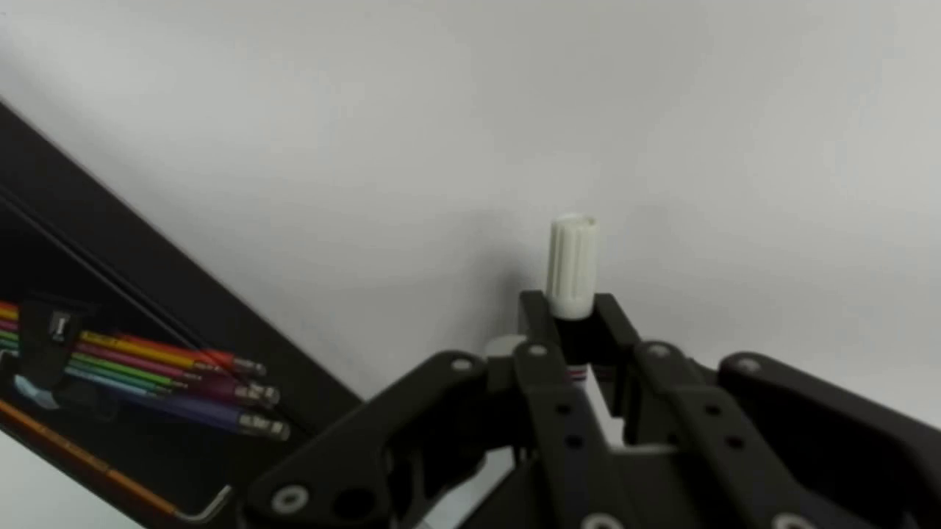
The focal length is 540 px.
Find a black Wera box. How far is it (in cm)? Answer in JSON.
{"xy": [165, 397], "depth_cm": 19.5}
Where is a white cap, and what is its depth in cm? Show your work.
Position in the image: (573, 248)
Endpoints: (568, 319), (577, 214)
Size in pixels = √((577 - 568)² + (319 - 214)²) = 105 px
Actual size ≈ 3.2 cm
Depth = focal length · actual size / size in pixels = 540 · 3.2 / 105 = 16.5 cm
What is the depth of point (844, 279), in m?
0.192
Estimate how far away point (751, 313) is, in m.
0.200
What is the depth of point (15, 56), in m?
0.183
